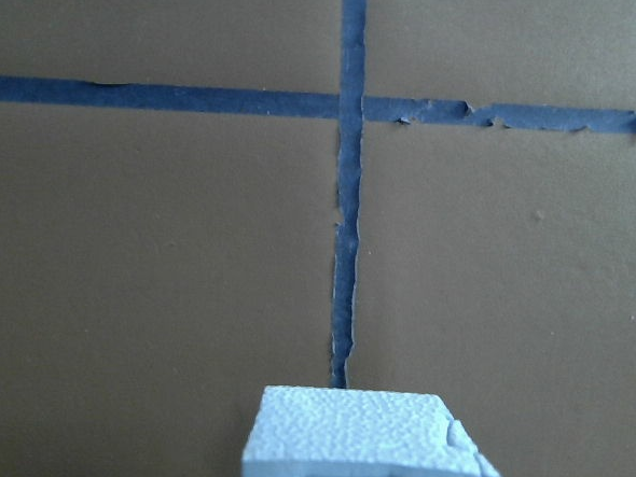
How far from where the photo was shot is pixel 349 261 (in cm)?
20.1

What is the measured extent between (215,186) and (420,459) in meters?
0.125

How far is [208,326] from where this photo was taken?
0.646 ft

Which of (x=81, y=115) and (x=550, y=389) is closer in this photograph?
(x=81, y=115)

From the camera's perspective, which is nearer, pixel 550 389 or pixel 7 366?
pixel 7 366

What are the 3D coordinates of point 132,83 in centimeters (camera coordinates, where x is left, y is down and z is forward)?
(7.2, -6.0, 19.2)

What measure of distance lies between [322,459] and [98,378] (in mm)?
118

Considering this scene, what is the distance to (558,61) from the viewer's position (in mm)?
207

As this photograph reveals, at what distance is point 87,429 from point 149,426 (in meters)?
0.024

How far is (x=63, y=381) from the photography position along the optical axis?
0.632 feet

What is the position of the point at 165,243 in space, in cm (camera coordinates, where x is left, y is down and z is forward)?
(6.0, 0.2, 19.5)

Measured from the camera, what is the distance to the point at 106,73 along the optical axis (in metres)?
0.191

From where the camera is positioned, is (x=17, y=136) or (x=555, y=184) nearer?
(x=17, y=136)

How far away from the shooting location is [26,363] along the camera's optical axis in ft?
0.627

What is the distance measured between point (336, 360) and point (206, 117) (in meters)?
0.110

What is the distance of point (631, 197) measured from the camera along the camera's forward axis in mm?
212

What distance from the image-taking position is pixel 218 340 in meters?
0.197

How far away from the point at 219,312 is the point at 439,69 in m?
0.132

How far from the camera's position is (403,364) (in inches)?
8.06

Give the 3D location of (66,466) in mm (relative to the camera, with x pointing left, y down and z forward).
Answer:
(98, 89, 194)
